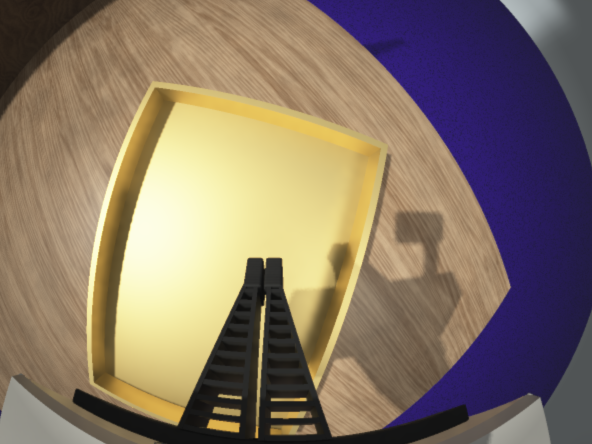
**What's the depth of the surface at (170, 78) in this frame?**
179 mm.

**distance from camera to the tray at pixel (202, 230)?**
178 mm.

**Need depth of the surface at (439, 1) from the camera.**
1032 mm.

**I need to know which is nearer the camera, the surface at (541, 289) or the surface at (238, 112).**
The surface at (238, 112).

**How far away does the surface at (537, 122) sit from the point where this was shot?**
1128 mm.

